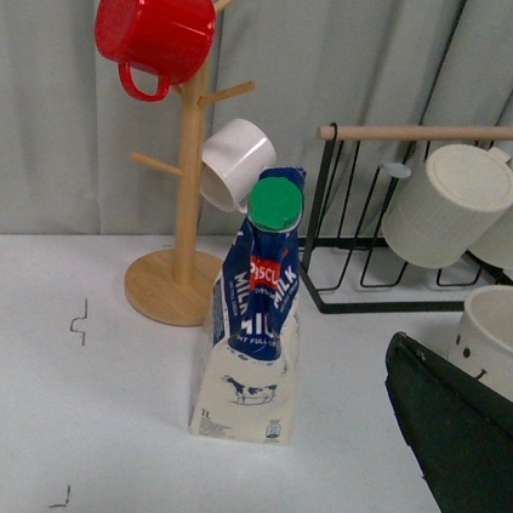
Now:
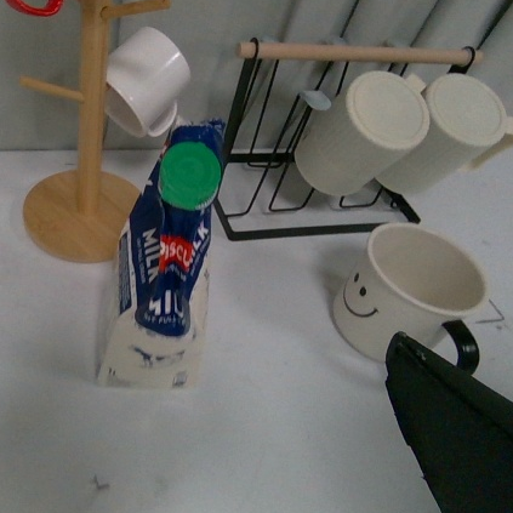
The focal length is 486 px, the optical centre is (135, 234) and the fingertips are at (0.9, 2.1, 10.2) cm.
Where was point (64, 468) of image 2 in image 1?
[156, 507]
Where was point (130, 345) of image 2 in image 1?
[223, 375]
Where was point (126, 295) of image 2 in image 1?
[220, 328]
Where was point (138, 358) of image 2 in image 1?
[231, 391]
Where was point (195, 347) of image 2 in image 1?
[287, 386]
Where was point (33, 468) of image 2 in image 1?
[125, 503]
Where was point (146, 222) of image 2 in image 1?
[237, 268]
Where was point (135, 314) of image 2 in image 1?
[228, 341]
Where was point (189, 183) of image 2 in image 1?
[275, 208]
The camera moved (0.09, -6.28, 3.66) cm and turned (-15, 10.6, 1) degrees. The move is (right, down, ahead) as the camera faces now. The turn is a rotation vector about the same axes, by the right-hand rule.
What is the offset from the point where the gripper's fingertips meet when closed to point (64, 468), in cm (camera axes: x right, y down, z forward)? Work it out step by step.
In image 1: (156, 507)
Lens distortion: small
With the camera's turn undone = (156, 507) rotated by (15, -10.6, -1) degrees = (71, 360)
Disparity in y = 360 - 468 = -108 px
Pixels from centre = 360 - 234 = 126 px
Depth = (focal length * move down - pixels from centre * move ahead) / disparity = (486 * (-6.28) - 126 * 3.66) / (-108) = (-3052.08 - 461.16) / (-108) = -3513.24 / (-108) = 32.5 cm
Right of the camera ~ -4.8 cm
Down from the camera ~ 15.8 cm
Offset = (right, down, depth) - fingertips = (-4.8, 15.8, 32.5) - (0.9, 2.1, 10.2) = (-5.7, 13.7, 22.3) cm
Would closing now pinch that exact spot? no
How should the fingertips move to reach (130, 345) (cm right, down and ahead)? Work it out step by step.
In image 1: (223, 375)
Lens distortion: small
With the camera's turn undone = (223, 375) rotated by (15, -10.6, -1) degrees = (131, 242)
Disparity in y = 242 - 345 = -103 px
Pixels from centre = 242 - 234 = 8 px
Depth = (focal length * move down - pixels from centre * move ahead) / disparity = (486 * (-6.28) - 8 * 3.66) / (-103) = (-3052.08 - 29.28) / (-103) = -3081.36 / (-103) = 29.9 cm
Right of the camera = (x - centre x) * depth / focal length = (130 - 135) * 29.9 / 486 = -0.3 cm
Down from the camera = (y - centre y) * depth / focal length = (345 - 234) * 29.9 / 486 = 6.8 cm
Offset = (right, down, depth) - fingertips = (-0.3, 6.8, 29.9) - (0.9, 2.1, 10.2) = (-1.2, 4.7, 19.7) cm
Would closing now pinch that exact spot? no
